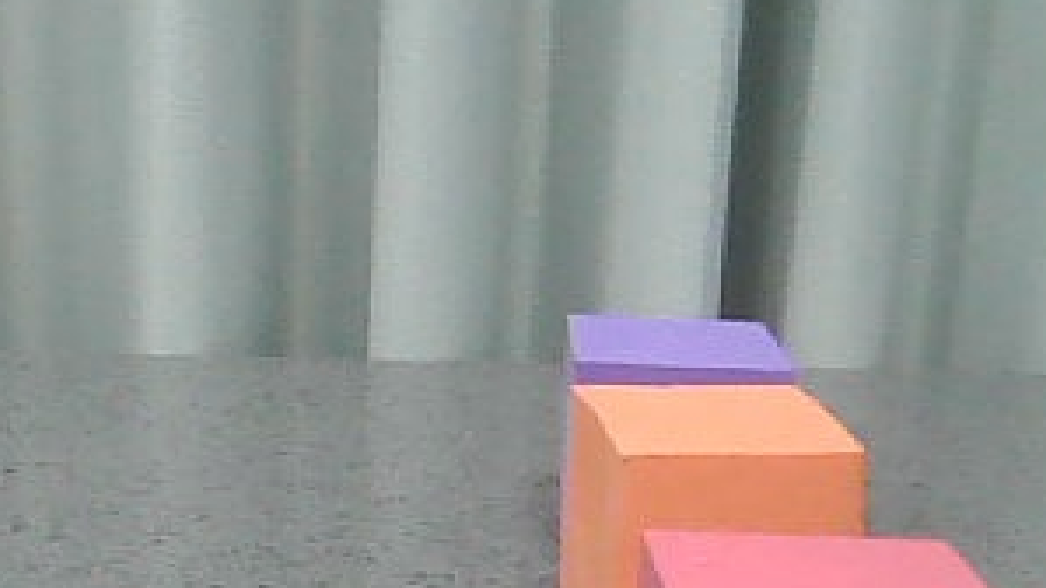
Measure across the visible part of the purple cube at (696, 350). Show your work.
Real size ≈ 6.2 cm
Edges: (571, 350), (781, 350)
Size in the image = 781 - 571 = 210 px
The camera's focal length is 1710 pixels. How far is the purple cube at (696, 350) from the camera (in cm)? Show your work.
Depth = focal length × real size / size in the image = 1710 × 6.2 / 210 = 50.5 cm
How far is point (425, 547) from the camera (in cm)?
50.0
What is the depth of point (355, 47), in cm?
70.3
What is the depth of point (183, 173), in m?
0.70
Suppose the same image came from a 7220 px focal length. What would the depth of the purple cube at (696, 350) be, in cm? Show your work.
Depth = focal length × real size / size in the image = 7220 × 6.2 / 210 = 213.2 cm
